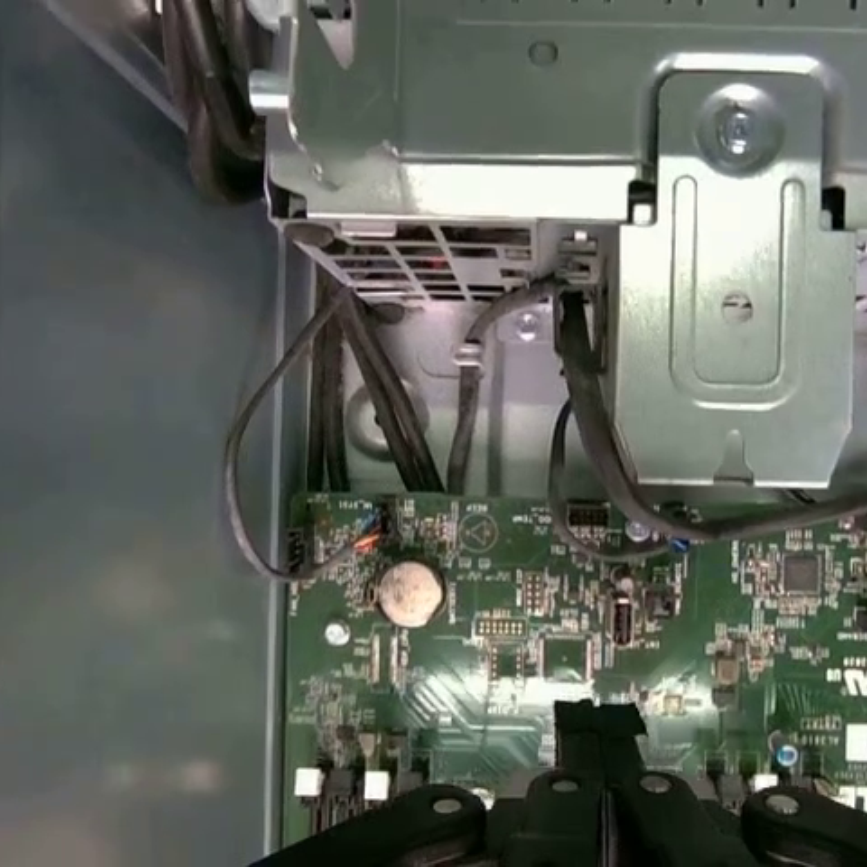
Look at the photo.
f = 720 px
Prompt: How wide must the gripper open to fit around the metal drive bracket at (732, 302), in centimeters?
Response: 4.8

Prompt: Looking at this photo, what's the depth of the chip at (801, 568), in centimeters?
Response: 22.5

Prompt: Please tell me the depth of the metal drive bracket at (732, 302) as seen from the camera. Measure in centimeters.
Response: 14.4

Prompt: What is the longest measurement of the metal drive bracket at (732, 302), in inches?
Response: 3.4

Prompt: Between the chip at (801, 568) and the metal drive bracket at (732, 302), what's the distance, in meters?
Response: 0.114

